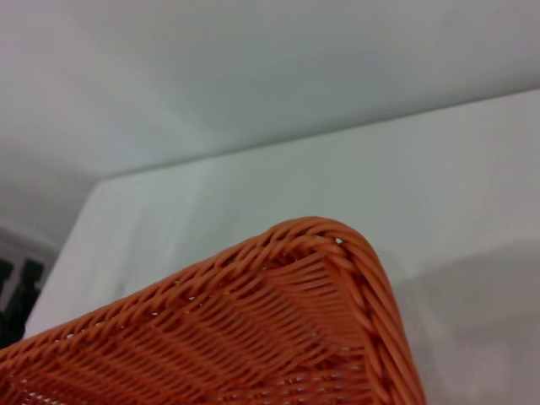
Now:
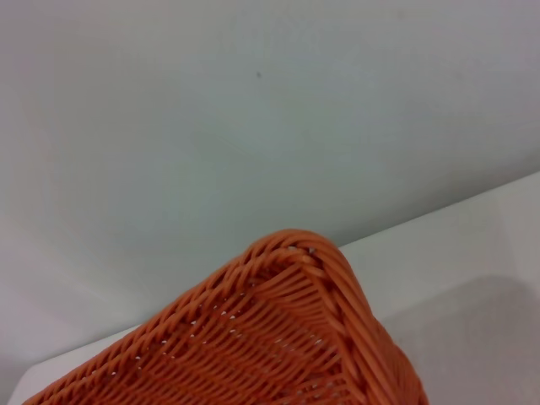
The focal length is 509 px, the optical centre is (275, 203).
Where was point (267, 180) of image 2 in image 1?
[387, 28]
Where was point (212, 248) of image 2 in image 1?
[304, 94]
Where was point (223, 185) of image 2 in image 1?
[335, 29]
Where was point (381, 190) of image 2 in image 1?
[514, 54]
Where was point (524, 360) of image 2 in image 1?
out of view
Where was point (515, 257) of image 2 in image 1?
out of view
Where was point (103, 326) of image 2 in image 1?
[177, 154]
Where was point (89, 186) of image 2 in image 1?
[188, 13]
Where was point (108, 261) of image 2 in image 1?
[193, 94]
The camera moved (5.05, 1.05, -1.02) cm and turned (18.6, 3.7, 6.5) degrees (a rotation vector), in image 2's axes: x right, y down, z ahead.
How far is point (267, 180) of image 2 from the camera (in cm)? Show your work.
Same point in image 1: (387, 28)
Lens distortion: small
With the camera's turn undone = (387, 28) rotated by (-18.6, -3.7, -6.5) degrees = (337, 192)
Parallax in x = 337 - 267 = 70 px
Pixels from centre = 337 - 275 = 62 px
Depth = (focal length * move right - pixels from centre * move ahead) / parallax = (509 * 5.05 - 62 * (-1.02)) / 70 = (2570.45 - (-63.24)) / 70 = 2633.69 / 70 = 37.6 cm
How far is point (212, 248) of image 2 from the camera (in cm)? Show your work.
Same point in image 1: (304, 94)
Lens distortion: small
With the camera's turn undone = (304, 94) rotated by (-18.6, -3.7, -6.5) degrees = (268, 260)
Parallax in x = 268 - 212 = 56 px
Pixels from centre = 268 - 275 = -7 px
Depth = (focal length * move right - pixels from centre * move ahead) / parallax = (509 * 5.05 - (-7) * (-1.02)) / 56 = (2570.45 - 7.14) / 56 = 2563.31 / 56 = 45.8 cm
